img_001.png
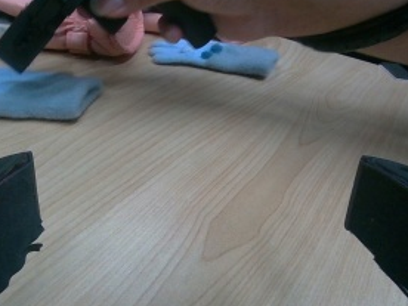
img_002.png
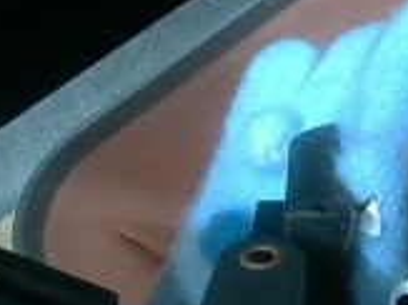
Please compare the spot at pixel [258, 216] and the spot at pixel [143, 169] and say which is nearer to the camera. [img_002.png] The spot at pixel [258, 216]
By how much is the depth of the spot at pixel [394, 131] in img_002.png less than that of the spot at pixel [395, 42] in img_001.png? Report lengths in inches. 6.0 inches
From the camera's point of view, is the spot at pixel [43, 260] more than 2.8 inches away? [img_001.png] Yes
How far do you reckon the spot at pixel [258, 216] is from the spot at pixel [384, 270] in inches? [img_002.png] 0.8 inches
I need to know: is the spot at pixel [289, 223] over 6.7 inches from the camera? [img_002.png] No
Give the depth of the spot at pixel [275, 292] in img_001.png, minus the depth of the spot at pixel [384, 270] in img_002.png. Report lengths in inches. 2.7 inches
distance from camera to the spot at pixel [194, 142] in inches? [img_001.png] 8.9 inches
